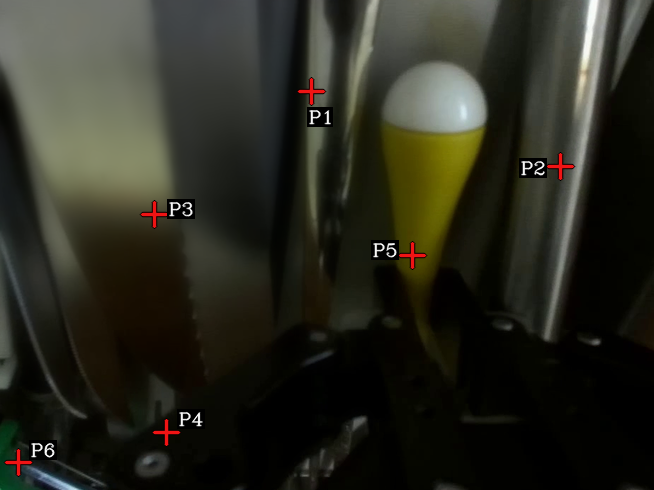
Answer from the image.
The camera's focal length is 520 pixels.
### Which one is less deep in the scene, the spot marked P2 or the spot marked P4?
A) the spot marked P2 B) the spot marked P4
B

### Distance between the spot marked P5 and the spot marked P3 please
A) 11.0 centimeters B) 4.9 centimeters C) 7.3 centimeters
C

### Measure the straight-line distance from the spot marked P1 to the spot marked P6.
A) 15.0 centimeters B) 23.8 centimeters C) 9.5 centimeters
A

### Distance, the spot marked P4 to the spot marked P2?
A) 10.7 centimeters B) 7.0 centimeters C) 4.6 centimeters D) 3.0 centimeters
A

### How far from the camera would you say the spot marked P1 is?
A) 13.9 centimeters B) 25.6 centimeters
A

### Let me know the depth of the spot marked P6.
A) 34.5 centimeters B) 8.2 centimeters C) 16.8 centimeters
C

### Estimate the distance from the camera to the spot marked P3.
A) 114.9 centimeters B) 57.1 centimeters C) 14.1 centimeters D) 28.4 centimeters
C

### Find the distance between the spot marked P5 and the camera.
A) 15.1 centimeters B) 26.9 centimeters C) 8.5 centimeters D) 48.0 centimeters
A

